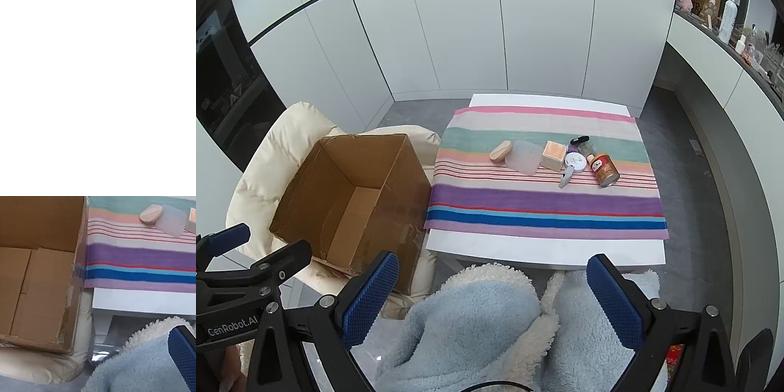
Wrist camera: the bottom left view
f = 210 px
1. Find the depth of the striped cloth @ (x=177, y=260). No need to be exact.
approximately 52 centimetres
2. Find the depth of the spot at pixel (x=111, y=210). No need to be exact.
approximately 57 centimetres
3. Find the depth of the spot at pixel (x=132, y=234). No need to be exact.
approximately 55 centimetres
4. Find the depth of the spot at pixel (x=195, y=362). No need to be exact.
approximately 9 centimetres
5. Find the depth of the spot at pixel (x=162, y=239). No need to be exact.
approximately 54 centimetres
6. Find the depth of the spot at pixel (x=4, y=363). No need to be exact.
approximately 36 centimetres
